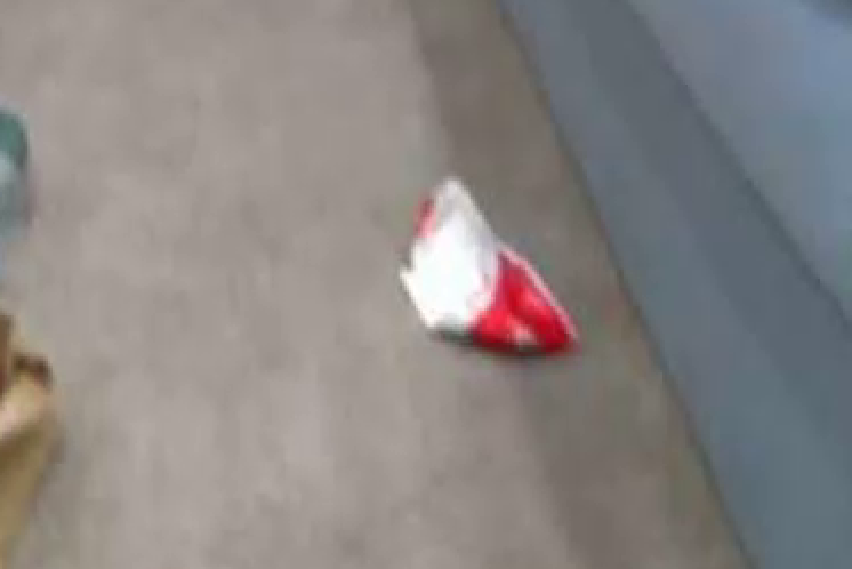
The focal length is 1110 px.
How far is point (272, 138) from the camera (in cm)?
111.5
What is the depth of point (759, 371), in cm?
67.7
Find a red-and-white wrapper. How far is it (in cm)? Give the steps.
Location: (476, 291)
Edge pixels: (419, 227), (528, 353)
Apparent span = √((528 − 419)² + (353 − 227)²) = 167 px
Real span ≈ 12.8 cm
Distance = focal length × real span ÷ apparent span = 1110 × 12.8 ÷ 167 = 85.1 cm
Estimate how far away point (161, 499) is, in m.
0.737
